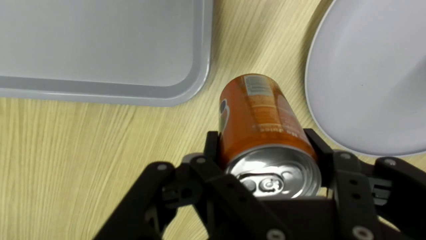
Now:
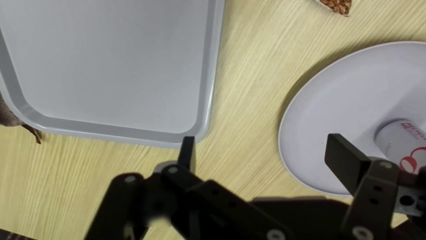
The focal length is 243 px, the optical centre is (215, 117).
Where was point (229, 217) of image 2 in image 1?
on the gripper
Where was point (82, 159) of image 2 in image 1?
[49, 135]
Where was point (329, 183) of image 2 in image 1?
[371, 141]
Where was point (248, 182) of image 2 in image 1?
hidden
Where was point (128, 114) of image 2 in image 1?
[100, 63]
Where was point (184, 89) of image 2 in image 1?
[172, 16]
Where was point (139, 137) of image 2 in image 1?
[118, 94]
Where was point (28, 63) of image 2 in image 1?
out of view
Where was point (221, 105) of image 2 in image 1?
[224, 38]
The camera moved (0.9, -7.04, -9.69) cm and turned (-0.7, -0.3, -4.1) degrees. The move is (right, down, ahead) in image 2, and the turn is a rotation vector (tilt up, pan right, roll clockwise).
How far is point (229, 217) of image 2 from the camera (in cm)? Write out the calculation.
Same point in image 1: it moves with the camera, so can't triangulate
Estimated depth ≈ 7.7 cm
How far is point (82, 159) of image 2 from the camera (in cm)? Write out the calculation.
Same point in image 1: (49, 135)
Lens distortion: small
Corrected for the turn = (49, 135) rotated by (0.7, 0.3, 4.1) degrees = (50, 120)
Disparity in y = 120 - 159 = -39 px
Pixels from centre = 120 - 117 = 3 px
Depth = (focal length × move down - pixels from centre × move ahead) / disparity = (243 × (-7.04) - 3 × (-9.69)) / (-39) = (-1710.72 - (-29.07)) / (-39) = -1681.65 / (-39) = 43.1 cm
